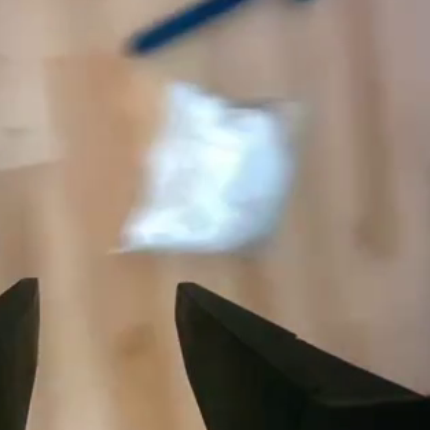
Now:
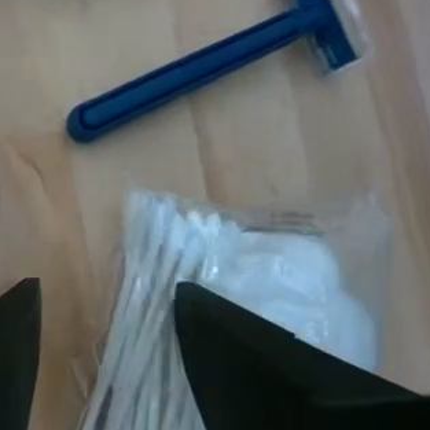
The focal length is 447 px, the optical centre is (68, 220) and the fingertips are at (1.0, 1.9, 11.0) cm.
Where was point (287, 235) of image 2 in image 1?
[254, 111]
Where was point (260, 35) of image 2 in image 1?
out of view
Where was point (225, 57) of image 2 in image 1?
[225, 1]
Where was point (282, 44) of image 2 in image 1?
out of view
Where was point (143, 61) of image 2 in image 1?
out of view
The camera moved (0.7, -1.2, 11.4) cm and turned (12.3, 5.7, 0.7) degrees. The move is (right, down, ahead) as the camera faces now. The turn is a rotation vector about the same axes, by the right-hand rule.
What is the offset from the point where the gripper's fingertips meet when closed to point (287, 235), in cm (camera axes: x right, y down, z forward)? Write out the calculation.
Same point in image 1: (254, 111)
Lens distortion: small
Without the rotation = (254, 111) rotated by (-12.3, -5.7, -0.7) degrees = (199, 209)
Disparity in x = 199 − 287 = -88 px
Pixels from centre = 199 − 68 = 131 px
Depth = (focal length × move right − pixels from centre × move ahead) / disparity = (447 × 0.7 − 131 × 11.4) / (-88) = (312.9 − 1493.4) / (-88) = -1180.5 / (-88) = 13.4 cm
Right of the camera = (x − centre x) × depth / focal length = (287 − 68) × 13.4 / 447 = 6.6 cm
Down from the camera = (y − centre y) × depth / focal length = (235 − 220) × 13.4 / 447 = 0.4 cm
From the fingertips = (right, down, depth) − fingertips = (6.6, 0.4, 13.4) − (1.0, 1.9, 11.0) = (5.6, -1.5, 2.4) cm
Between the fingers? no
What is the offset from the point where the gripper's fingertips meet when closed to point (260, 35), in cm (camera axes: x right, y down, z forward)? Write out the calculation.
Same point in image 1: out of view, so can't triangulate
Depth by eye ≈ 13.7 cm
Right of the camera ≈ 6.0 cm
Down from the camera ≈ -5.8 cm
From the fingertips = (right, down, depth) − fingertips = (6.0, -5.8, 13.7) − (1.0, 1.9, 11.0) = (5.0, -7.7, 2.7) cm
Between the fingers? no
